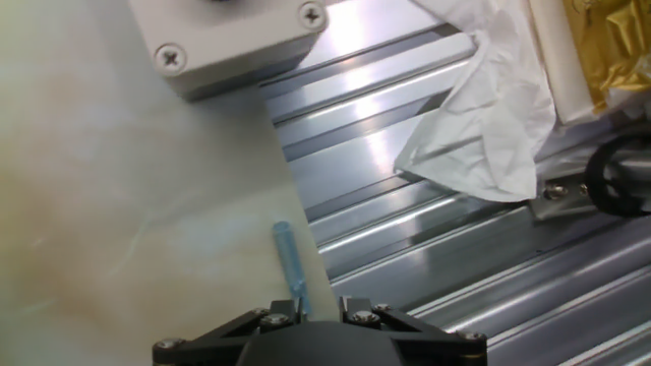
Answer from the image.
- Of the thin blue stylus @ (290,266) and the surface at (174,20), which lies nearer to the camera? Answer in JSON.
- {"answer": "surface at (174,20)"}
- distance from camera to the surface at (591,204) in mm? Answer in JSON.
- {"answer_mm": 288}
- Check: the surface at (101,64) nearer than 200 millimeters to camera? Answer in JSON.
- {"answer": false}
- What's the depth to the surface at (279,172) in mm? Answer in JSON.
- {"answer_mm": 273}
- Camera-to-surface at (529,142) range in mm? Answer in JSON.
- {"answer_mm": 287}
